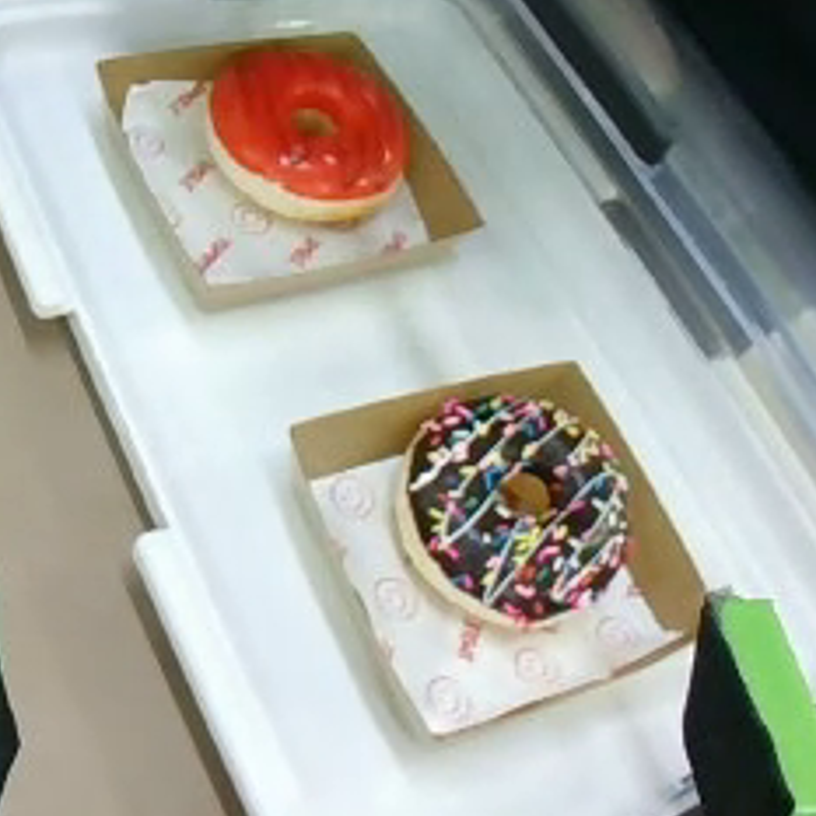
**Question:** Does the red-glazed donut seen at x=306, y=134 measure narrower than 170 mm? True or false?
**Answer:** true

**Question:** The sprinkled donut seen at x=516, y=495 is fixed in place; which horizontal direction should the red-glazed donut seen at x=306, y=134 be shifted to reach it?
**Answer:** right

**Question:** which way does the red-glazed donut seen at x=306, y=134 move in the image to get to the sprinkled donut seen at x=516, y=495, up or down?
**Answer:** down

